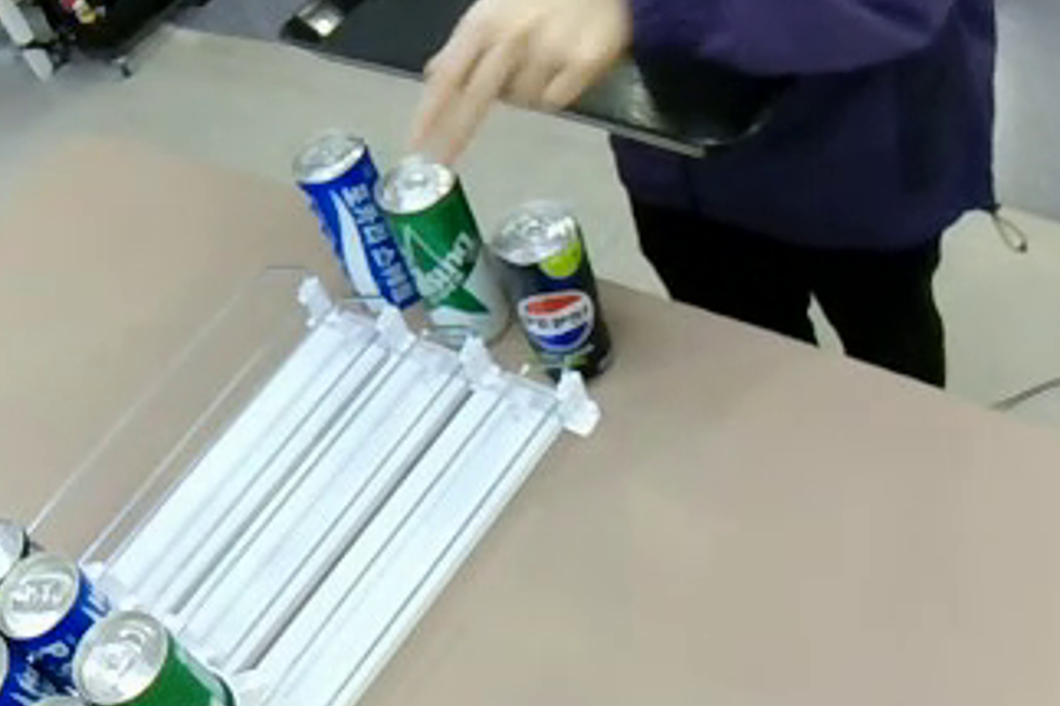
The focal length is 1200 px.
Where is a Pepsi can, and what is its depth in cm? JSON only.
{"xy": [543, 254], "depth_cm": 66.9}
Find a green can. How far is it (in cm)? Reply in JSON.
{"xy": [457, 277], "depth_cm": 74.5}
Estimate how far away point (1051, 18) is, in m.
2.091
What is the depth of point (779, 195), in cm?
88.4
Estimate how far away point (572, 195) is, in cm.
218.7
